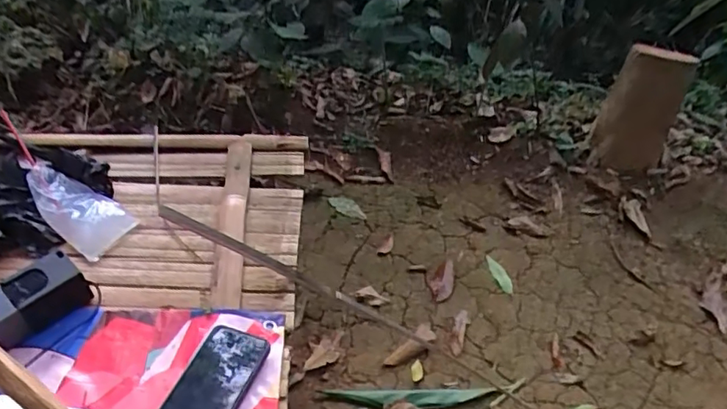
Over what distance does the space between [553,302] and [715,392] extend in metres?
0.356

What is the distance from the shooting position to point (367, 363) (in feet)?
4.001

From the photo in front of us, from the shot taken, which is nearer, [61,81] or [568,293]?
[568,293]

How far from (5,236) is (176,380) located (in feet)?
1.099

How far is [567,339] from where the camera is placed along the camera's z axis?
1.301 meters

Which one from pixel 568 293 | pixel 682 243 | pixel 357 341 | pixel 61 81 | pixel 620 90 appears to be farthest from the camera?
pixel 61 81

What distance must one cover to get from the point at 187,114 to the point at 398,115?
0.680 meters

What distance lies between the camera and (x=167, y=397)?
0.612 m

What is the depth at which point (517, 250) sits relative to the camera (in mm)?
1513

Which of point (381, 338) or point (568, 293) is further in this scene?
point (568, 293)

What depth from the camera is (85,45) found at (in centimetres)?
219.4

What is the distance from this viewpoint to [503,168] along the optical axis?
1748mm

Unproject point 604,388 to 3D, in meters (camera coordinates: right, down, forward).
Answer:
(0.496, 0.380, 1.219)

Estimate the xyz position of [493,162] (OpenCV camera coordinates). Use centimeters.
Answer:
(38.4, -12.4, 175.8)

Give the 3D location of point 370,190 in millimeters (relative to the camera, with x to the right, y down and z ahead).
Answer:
(17, -38, 1643)

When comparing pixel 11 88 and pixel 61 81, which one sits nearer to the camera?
pixel 11 88

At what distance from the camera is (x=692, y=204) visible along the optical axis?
164.2cm

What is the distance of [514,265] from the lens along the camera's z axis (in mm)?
1477

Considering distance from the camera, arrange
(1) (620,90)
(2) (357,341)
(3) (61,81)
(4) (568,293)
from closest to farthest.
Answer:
(2) (357,341)
(4) (568,293)
(1) (620,90)
(3) (61,81)

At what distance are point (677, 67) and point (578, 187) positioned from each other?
401 millimetres

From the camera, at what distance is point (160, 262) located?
78.4cm

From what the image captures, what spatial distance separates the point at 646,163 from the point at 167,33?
6.670 feet

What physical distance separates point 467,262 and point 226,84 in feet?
3.199
